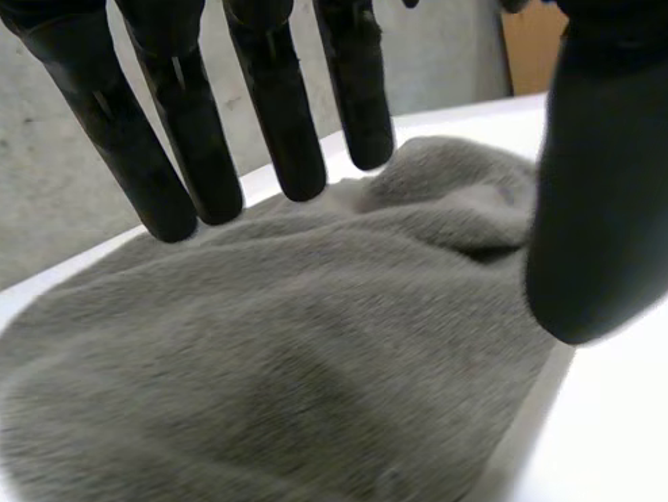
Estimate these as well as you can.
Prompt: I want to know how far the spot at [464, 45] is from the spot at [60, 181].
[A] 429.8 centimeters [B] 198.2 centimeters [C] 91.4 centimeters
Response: C

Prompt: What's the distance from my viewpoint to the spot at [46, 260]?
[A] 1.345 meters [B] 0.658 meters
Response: B

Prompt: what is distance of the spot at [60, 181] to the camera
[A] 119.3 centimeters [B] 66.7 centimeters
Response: B

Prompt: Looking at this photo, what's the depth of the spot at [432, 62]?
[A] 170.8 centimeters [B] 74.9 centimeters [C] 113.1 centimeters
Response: C

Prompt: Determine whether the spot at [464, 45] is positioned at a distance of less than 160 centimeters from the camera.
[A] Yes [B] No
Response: A

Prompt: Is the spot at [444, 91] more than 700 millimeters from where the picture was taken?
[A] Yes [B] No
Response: A

